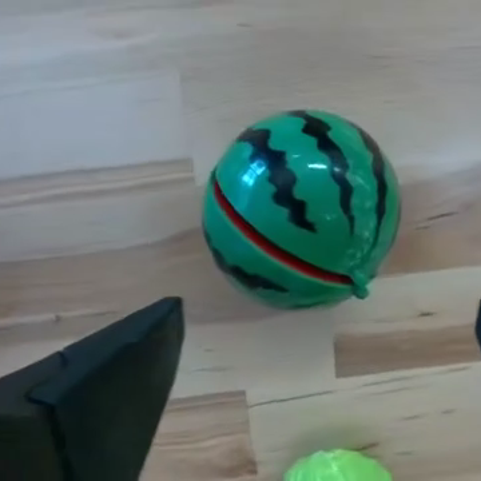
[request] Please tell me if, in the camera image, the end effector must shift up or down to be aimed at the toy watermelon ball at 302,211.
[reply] up
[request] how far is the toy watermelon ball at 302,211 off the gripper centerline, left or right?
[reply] left: 0.4 inches
